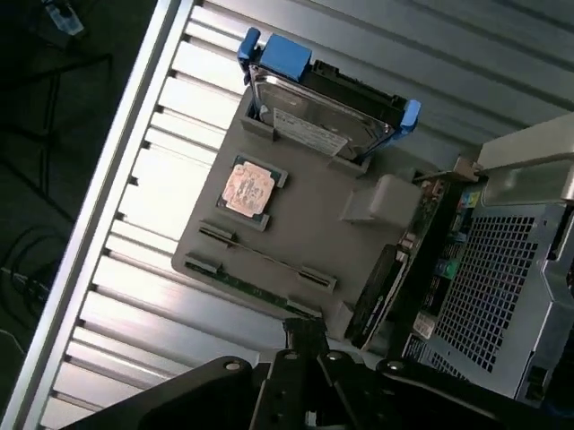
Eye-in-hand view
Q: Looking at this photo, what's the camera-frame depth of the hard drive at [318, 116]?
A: about 24.1 cm
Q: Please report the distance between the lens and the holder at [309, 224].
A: about 35.5 cm
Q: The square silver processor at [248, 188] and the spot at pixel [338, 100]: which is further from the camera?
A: the square silver processor at [248, 188]
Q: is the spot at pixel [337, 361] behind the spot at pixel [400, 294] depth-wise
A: nope
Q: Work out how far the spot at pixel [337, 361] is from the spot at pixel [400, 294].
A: about 28.3 cm
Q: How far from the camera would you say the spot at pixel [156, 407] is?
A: about 7.9 cm
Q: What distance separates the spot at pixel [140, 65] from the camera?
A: about 35.8 cm
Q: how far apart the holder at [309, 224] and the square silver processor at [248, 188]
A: about 7.0 cm
